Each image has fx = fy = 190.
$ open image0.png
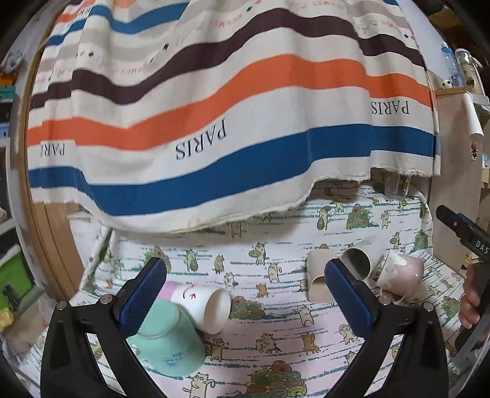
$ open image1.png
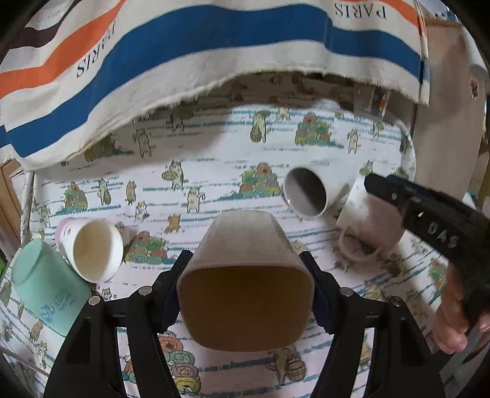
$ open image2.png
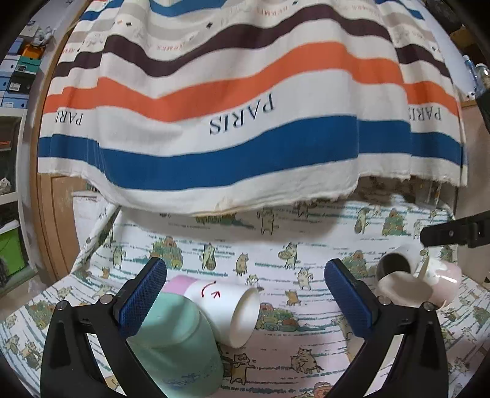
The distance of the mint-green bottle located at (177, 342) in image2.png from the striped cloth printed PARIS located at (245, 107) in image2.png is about 12.7 in.
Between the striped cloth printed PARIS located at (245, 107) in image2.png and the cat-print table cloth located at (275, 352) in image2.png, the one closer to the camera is the cat-print table cloth.
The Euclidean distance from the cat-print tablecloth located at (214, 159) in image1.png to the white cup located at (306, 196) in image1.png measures 6.7 in.
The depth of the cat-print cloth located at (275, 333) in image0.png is 9.6 in.
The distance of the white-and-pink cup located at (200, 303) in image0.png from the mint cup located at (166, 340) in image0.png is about 3.2 in.
